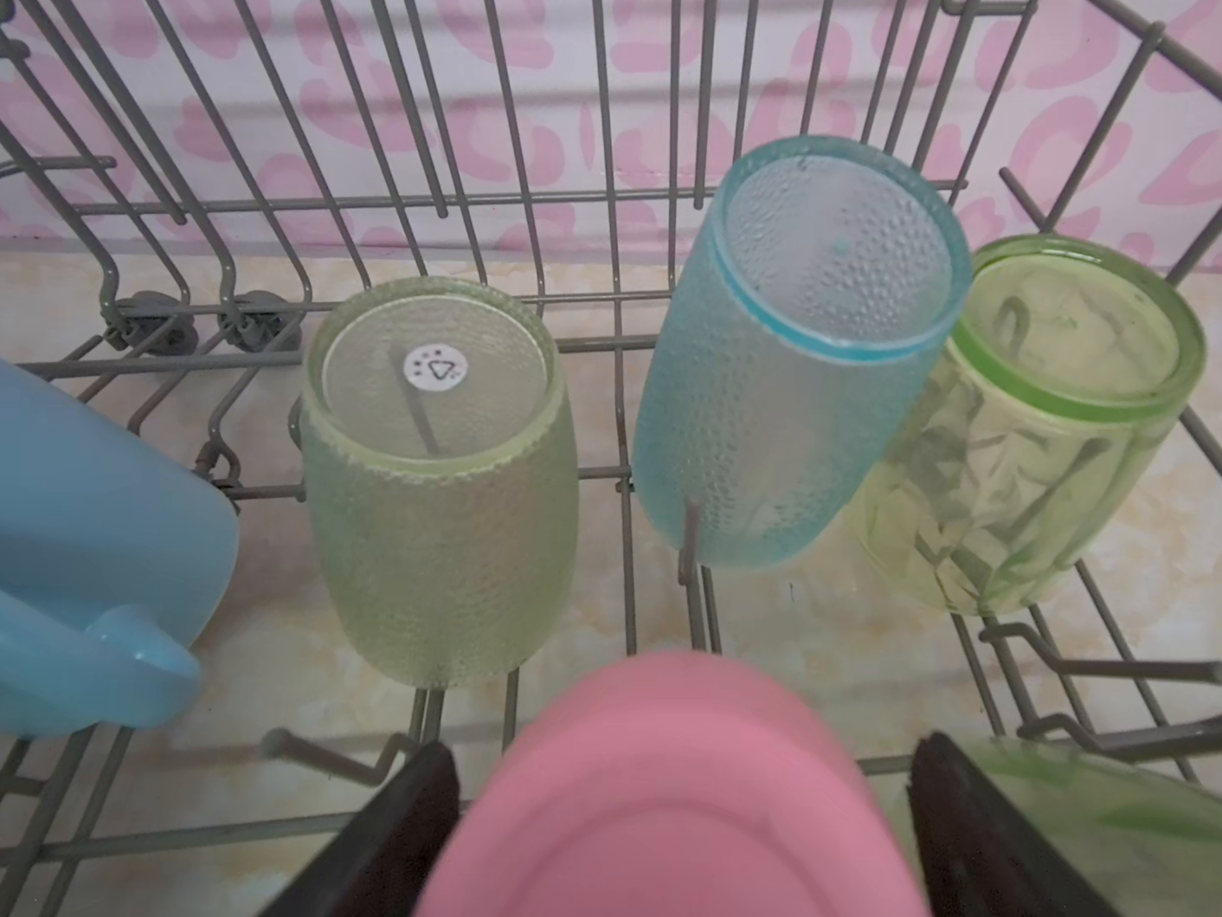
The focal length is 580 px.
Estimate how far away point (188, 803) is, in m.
0.194
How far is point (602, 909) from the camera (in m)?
0.061
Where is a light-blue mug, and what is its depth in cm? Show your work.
Location: (41, 545)
Endpoints: (45, 383), (45, 734)
Size in the image = 734 - 383 = 351 px
True size: about 9.1 cm
Distance from the camera = focal length * true size / size in the image = 580 * 9.1 / 351 = 15.0 cm
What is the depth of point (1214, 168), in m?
0.385
